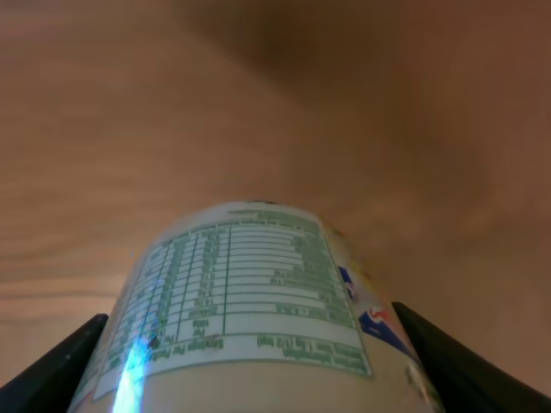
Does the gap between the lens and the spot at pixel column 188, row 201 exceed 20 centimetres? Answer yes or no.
yes
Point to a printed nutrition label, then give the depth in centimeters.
column 243, row 275, 6.9 centimetres
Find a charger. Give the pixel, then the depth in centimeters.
I'd need a view that shows the charger, and this one doesn't.
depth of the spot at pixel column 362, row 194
29.9 centimetres
